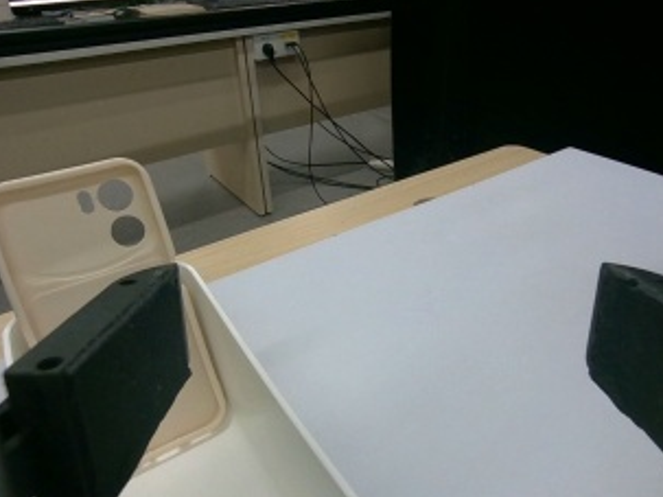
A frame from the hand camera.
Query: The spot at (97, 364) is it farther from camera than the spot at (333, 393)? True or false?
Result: False
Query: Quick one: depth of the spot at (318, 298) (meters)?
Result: 0.408
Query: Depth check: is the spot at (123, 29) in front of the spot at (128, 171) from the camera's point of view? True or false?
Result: False
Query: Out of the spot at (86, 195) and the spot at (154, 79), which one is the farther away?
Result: spot at (154, 79)
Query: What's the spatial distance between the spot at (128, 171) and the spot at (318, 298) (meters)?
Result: 0.194
